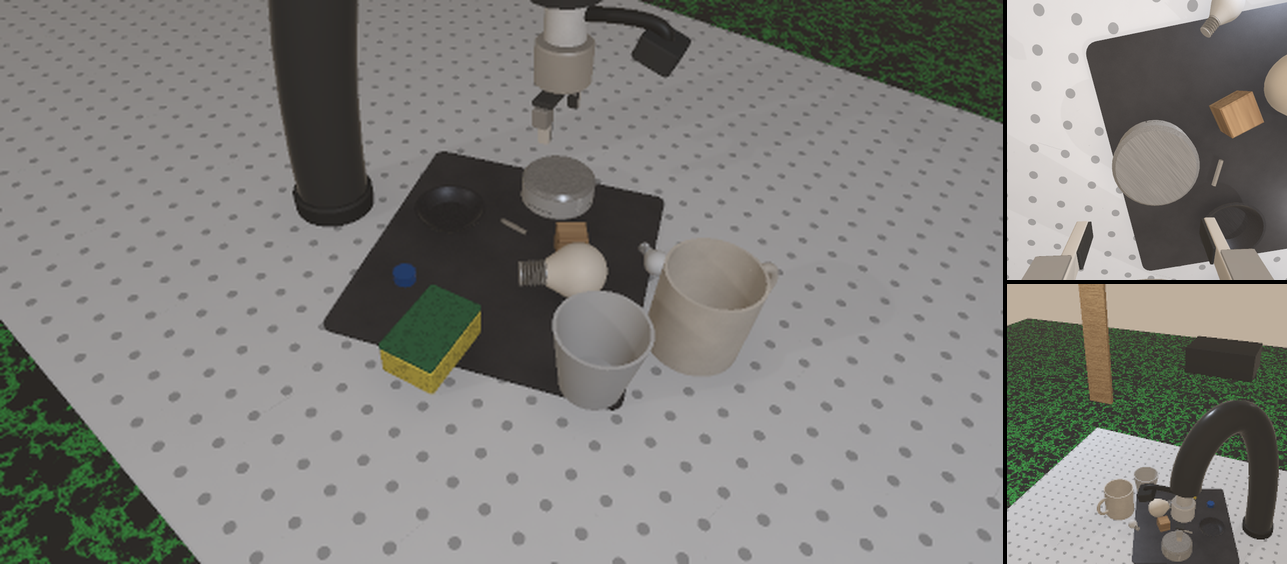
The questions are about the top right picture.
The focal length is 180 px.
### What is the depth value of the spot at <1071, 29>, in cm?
Approximately 17.1cm.

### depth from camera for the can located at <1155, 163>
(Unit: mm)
Approximately 169mm.

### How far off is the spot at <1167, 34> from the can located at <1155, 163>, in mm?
Approximately 122mm.

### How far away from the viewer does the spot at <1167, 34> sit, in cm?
Approximately 16.9cm.

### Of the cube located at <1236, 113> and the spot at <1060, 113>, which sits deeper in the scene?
The spot at <1060, 113>.

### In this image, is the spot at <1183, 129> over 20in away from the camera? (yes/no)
No.

